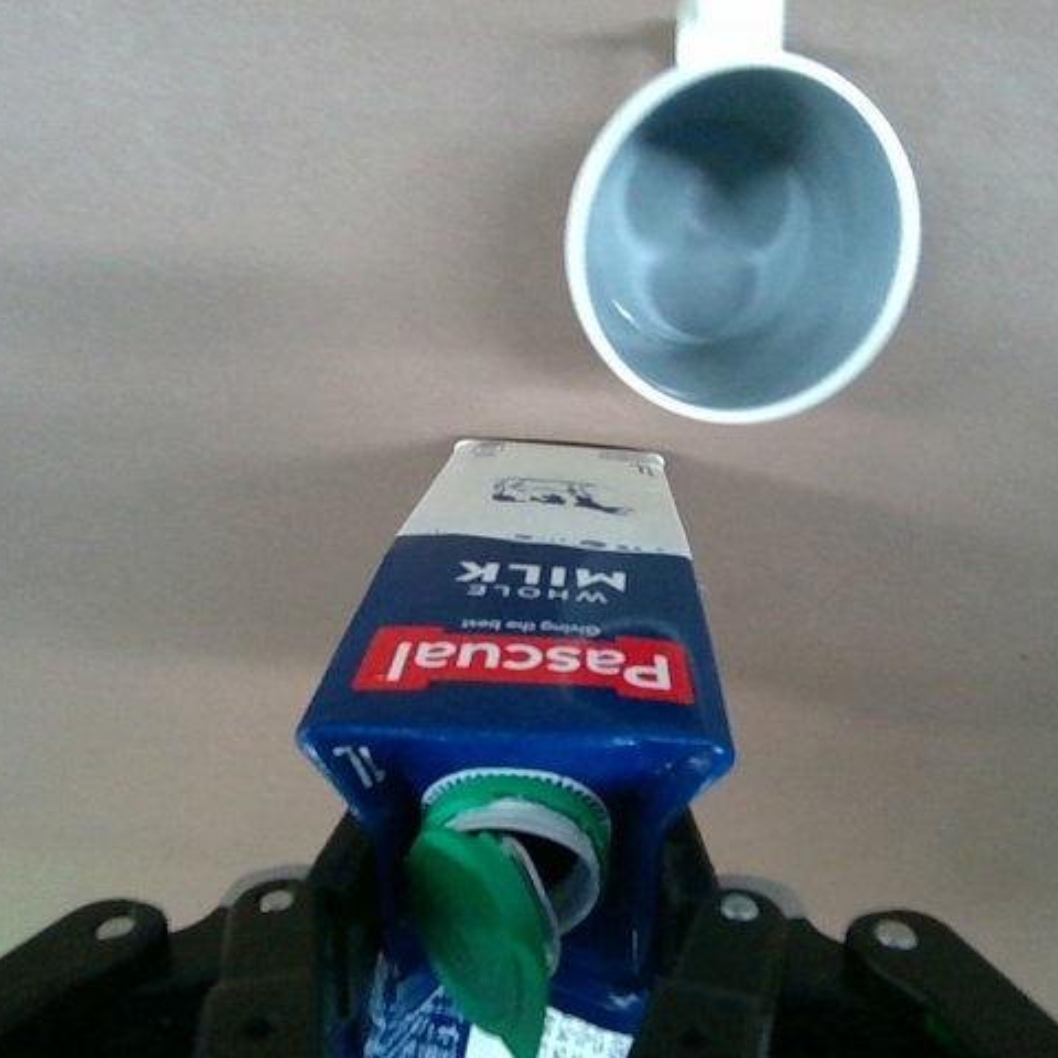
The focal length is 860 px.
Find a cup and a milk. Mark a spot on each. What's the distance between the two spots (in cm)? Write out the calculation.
Cup: pixel (746, 234), depth ≈ 27.9 cm
Milk: pixel (530, 640), depth ≈ 15.2 cm
Gap across the image ≈ 13.4 cm
Depth gap = 27.9 − 15.2 = 12.7 cm
Distance = √(gap across the image² + depth gap²) = √(13.4² + 12.7²) = 18.5 cm
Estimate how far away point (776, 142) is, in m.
0.26
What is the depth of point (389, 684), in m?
0.14
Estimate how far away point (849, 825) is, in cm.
35.6
